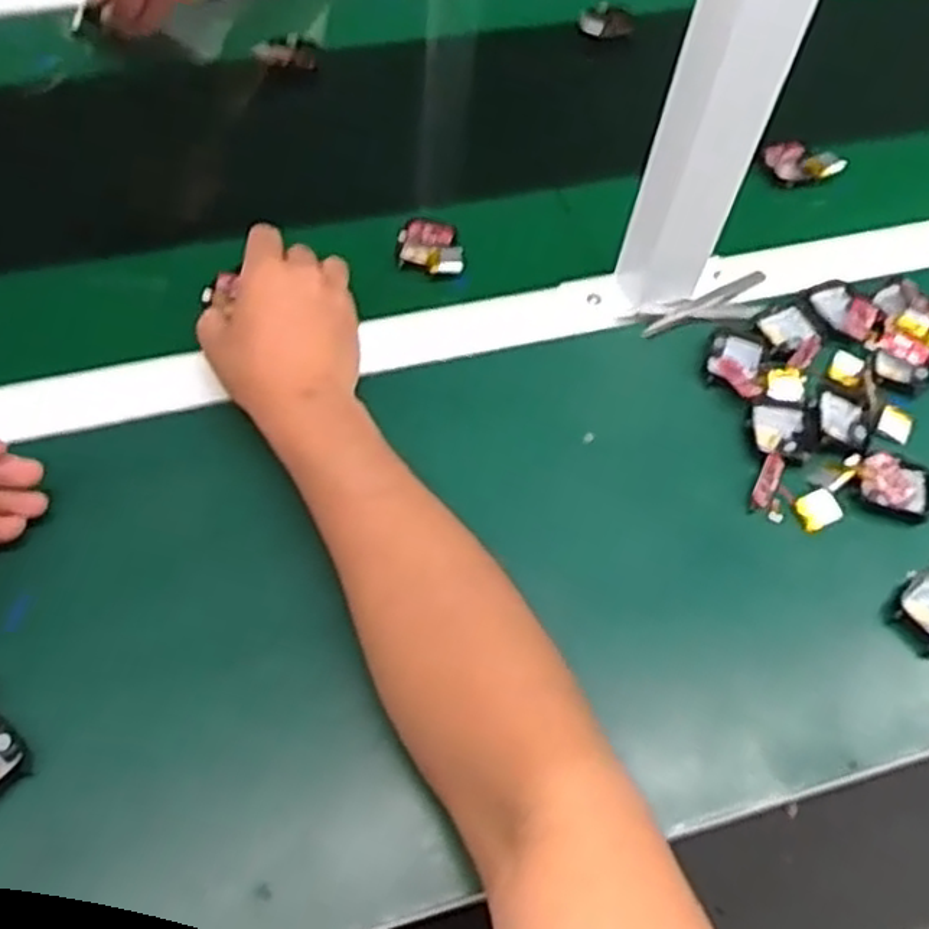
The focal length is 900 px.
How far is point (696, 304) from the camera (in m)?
0.596
